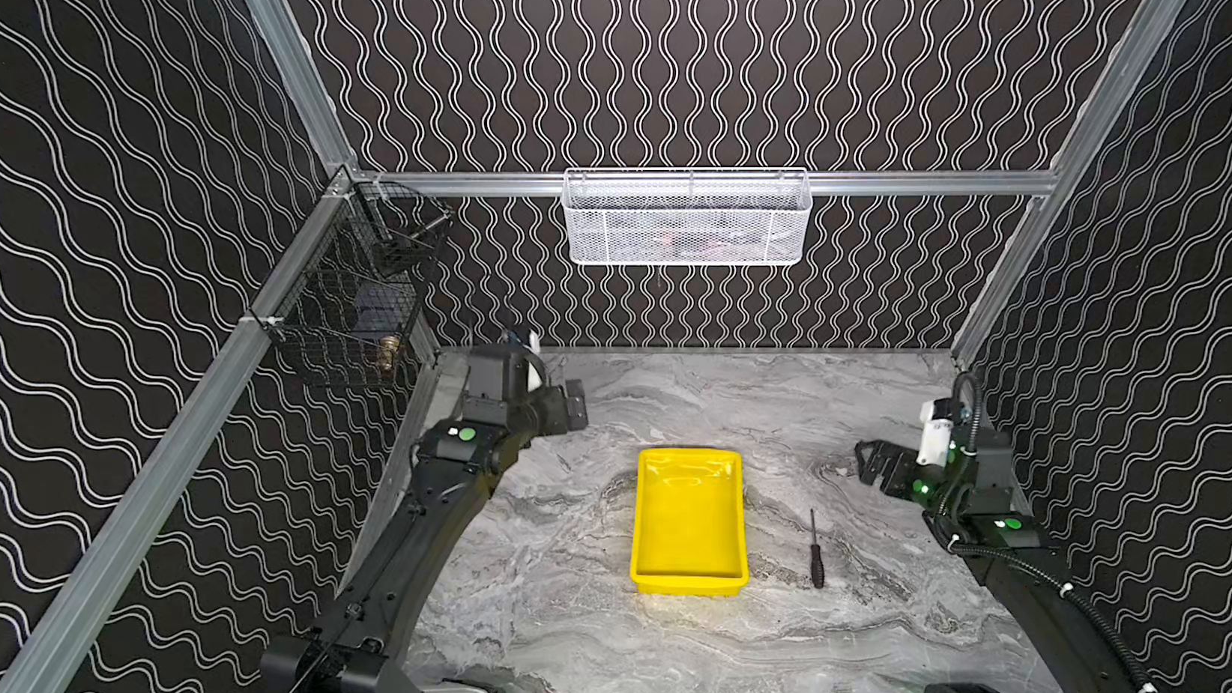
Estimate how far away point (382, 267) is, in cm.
93.4
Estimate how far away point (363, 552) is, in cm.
99.0
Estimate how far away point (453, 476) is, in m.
0.521
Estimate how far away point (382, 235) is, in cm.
101.0
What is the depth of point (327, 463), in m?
0.912
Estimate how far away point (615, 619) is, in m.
0.873
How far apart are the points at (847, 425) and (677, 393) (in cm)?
34.6
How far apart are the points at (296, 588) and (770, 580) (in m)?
0.719
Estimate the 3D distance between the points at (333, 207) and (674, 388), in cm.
67.0
